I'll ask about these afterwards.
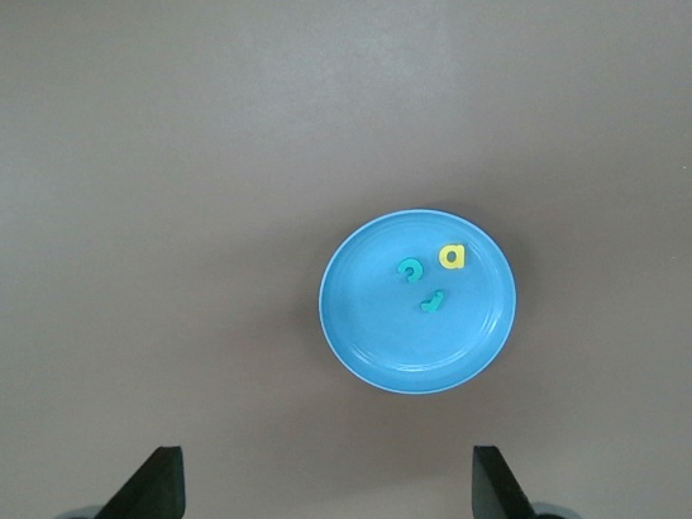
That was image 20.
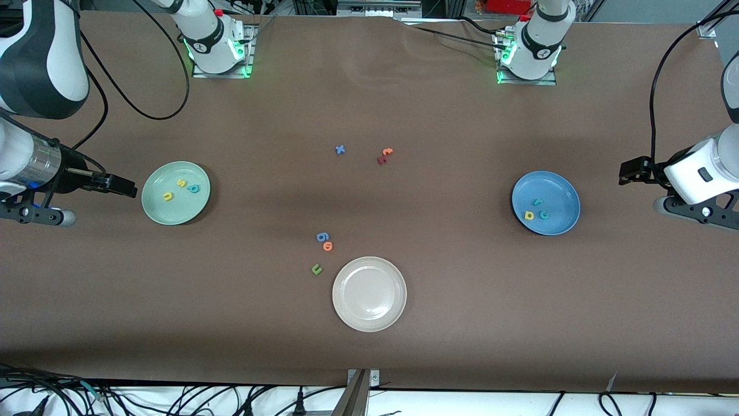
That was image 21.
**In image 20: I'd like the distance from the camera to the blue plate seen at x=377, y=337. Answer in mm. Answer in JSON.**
{"result_mm": 518}

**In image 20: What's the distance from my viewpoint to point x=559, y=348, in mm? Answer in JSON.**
{"result_mm": 517}

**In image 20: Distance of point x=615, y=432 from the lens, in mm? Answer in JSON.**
{"result_mm": 539}

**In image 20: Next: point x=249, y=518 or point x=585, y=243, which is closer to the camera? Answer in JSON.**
{"result": "point x=585, y=243"}

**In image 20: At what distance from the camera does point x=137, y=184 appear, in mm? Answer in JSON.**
{"result_mm": 495}

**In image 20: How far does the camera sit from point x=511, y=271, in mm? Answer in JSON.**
{"result_mm": 473}

